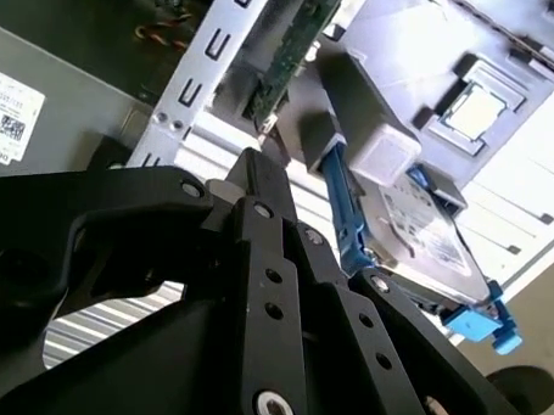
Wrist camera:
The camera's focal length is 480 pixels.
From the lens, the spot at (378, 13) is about 33 centimetres away.
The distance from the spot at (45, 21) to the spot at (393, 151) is 17 centimetres.
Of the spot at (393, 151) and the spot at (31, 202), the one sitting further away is the spot at (393, 151).
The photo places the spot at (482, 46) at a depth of 35 centimetres.
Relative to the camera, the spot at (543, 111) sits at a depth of 39 centimetres.
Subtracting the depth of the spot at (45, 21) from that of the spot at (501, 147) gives 18 centimetres.
